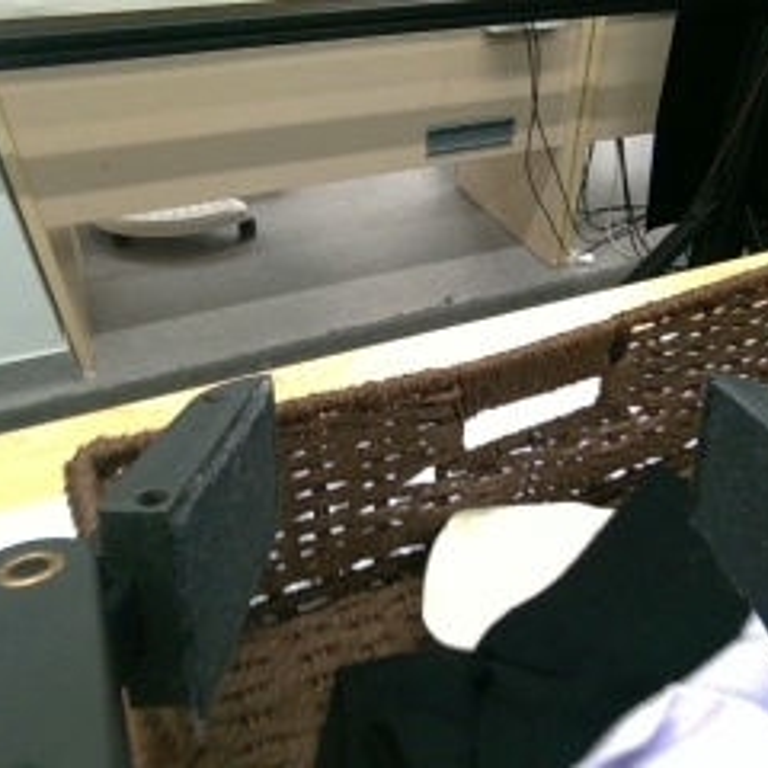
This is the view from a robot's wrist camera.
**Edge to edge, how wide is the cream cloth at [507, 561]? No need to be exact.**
5 cm

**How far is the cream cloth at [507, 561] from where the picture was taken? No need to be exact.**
31 cm

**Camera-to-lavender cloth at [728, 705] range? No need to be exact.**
24 cm

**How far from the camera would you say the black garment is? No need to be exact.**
29 cm

